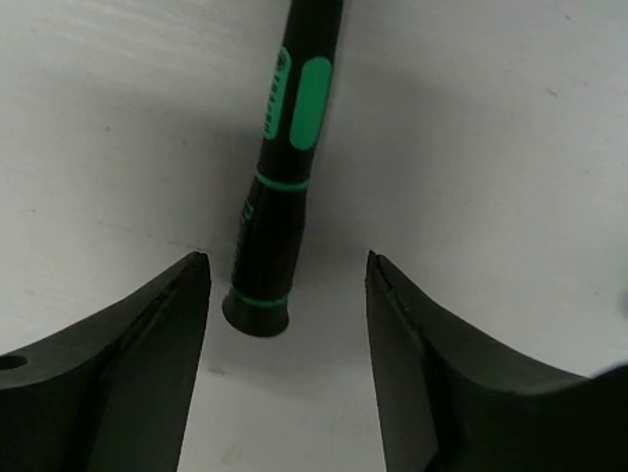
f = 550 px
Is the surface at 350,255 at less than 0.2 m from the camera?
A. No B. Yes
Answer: B
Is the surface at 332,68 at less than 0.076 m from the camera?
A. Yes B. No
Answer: B
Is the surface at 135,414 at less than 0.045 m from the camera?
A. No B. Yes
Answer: A
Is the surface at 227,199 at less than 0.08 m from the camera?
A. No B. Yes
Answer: A
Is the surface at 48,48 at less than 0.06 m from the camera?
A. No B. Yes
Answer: A
